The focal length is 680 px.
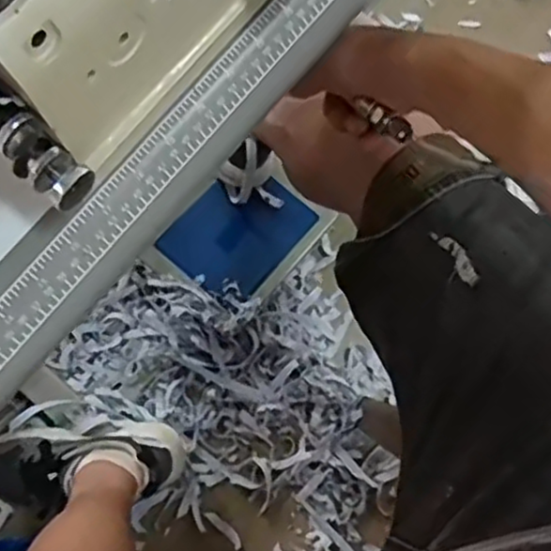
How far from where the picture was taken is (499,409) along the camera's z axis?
0.48 metres

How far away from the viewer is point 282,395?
3.335 feet

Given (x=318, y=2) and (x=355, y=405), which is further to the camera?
(x=355, y=405)

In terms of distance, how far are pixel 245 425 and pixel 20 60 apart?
0.81 meters

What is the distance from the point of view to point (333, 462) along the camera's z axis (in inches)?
39.22

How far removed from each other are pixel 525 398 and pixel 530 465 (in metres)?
0.04

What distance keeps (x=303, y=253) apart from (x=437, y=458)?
0.57 m

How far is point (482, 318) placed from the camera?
50.3cm

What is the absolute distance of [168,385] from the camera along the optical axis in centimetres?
100.8

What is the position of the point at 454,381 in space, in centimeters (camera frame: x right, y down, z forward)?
(12.8, 7.6, 49.4)

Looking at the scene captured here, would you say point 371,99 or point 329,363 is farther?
point 329,363

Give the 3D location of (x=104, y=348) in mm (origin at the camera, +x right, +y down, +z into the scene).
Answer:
(-255, 109, 1012)

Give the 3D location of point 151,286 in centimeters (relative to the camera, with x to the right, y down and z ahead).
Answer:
(-18.2, 1.7, 100.0)

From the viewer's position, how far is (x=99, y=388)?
0.98 metres

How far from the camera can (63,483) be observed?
0.81m

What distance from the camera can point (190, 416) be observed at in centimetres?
101.1

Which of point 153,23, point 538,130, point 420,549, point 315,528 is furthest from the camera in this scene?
point 315,528

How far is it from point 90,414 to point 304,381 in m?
0.31

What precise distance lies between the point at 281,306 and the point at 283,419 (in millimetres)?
168

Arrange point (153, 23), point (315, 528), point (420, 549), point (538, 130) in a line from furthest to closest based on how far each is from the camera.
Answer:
point (315, 528)
point (420, 549)
point (538, 130)
point (153, 23)

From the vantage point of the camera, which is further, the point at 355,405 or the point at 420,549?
the point at 355,405

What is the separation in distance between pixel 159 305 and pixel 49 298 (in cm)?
64.8

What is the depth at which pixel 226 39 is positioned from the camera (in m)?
0.37
